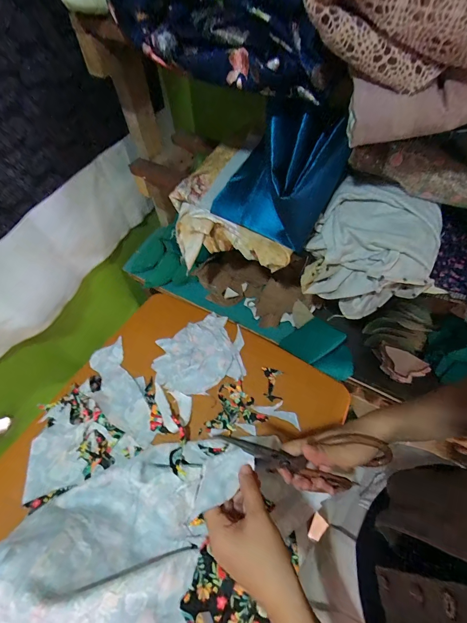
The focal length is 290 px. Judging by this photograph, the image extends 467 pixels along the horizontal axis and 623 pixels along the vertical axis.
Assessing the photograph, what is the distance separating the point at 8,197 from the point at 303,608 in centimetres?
72.5

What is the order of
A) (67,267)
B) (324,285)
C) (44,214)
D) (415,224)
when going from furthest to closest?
(67,267) → (44,214) → (324,285) → (415,224)

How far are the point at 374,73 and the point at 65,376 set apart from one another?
3.223ft

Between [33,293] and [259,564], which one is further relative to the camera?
[33,293]

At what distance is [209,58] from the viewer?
351 mm

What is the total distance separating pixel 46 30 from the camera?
48.2 cm

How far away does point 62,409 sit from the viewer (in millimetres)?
532

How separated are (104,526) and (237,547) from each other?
26.0 centimetres

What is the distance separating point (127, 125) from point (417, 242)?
0.638 meters

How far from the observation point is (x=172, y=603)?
379 millimetres

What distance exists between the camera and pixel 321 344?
635 mm

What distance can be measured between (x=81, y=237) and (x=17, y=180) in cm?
20.5

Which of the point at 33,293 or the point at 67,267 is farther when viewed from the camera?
the point at 67,267

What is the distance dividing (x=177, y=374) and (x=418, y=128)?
0.502 m

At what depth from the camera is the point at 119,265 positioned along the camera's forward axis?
2.965 feet

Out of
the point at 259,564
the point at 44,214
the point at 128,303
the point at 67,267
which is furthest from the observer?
the point at 128,303

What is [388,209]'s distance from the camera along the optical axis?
44.2cm

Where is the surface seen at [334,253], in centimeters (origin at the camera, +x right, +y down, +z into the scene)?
(16.3, -9.3, 47.0)

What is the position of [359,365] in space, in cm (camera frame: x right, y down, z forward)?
(29.8, 12.6, 69.4)

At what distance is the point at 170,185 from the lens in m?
0.698

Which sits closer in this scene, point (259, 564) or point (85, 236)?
point (259, 564)

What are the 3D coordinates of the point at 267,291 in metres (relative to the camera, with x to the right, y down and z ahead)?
(0.090, -0.051, 0.765)

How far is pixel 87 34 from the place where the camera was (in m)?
0.455
